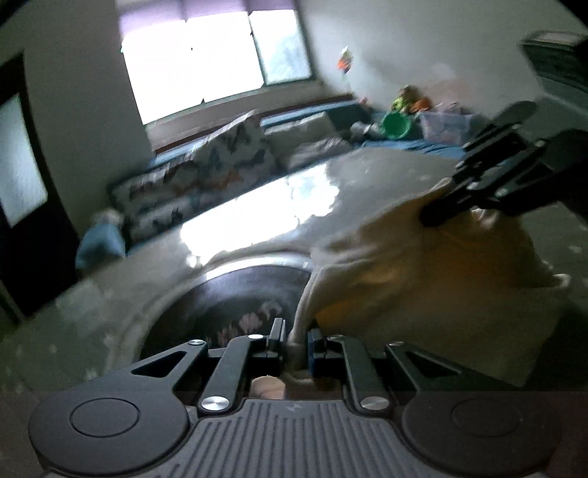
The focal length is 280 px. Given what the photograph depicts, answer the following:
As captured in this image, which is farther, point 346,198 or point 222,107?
point 222,107

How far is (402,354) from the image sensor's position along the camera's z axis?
0.084 metres

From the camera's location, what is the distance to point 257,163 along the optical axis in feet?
5.964

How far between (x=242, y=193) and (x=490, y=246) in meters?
1.657

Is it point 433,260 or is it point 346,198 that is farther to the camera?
point 346,198

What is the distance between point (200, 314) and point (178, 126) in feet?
8.110

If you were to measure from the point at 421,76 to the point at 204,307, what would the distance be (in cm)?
249.3

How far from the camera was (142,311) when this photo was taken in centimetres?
31.0

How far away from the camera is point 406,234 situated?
0.188m

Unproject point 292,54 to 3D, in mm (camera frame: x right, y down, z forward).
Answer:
(-53, -2383, 2556)

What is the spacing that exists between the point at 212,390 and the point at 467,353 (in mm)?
168

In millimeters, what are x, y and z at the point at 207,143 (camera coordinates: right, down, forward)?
(-599, -762, 1652)

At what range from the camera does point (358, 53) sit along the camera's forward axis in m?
2.133

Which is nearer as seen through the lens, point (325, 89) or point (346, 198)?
point (346, 198)

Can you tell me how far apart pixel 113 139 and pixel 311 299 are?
2001 millimetres

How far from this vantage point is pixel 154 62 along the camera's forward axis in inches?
72.83

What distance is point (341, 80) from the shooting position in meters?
2.516

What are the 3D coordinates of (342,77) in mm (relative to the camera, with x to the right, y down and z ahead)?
(501, -1969, 2476)

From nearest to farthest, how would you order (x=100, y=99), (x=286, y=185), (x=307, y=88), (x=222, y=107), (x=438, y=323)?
(x=438, y=323) < (x=286, y=185) < (x=100, y=99) < (x=222, y=107) < (x=307, y=88)

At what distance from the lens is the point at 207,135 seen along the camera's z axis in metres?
2.033

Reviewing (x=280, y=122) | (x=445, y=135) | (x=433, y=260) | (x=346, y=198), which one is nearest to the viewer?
(x=433, y=260)

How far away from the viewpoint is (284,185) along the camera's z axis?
22.70 inches

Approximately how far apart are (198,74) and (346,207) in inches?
105.73
